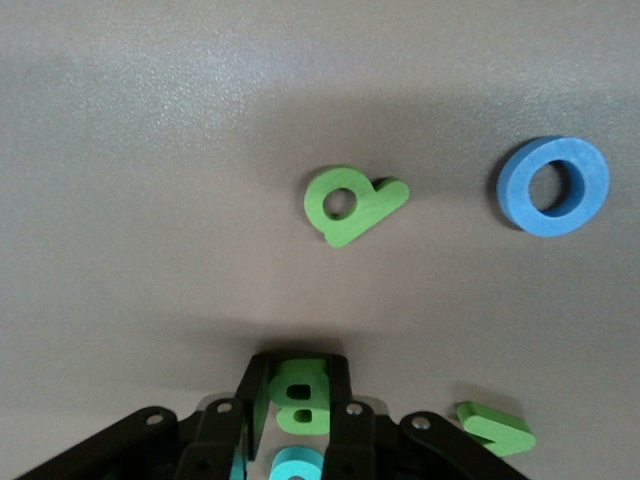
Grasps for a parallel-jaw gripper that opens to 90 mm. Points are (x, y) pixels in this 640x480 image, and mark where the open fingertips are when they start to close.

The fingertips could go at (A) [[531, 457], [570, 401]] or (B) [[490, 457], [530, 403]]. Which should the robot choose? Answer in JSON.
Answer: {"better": "B", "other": "slips"}

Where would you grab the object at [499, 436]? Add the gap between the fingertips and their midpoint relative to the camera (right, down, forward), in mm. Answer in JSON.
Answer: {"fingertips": [[471, 455], [514, 392]], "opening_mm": 35, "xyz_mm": [71, 76, 161]}

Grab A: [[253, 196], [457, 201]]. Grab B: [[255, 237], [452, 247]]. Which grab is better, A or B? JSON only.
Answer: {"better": "A", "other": "slips"}

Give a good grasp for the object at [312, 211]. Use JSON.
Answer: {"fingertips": [[307, 139], [391, 246]]}

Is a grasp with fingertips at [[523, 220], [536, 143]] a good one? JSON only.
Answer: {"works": false, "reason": "too_narrow"}

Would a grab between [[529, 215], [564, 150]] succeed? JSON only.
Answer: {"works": false, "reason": "too_narrow"}

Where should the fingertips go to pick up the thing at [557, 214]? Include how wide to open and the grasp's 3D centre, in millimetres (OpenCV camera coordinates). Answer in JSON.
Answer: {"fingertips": [[513, 257], [583, 101]], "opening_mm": 55, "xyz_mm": [76, -20, 130]}

